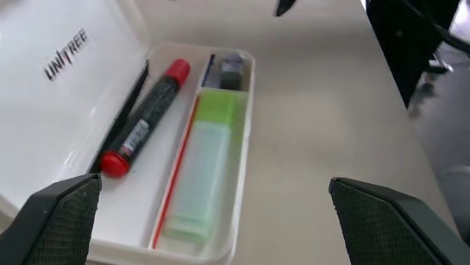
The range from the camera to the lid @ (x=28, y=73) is 17.4cm.
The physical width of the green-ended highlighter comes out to 2.7cm.
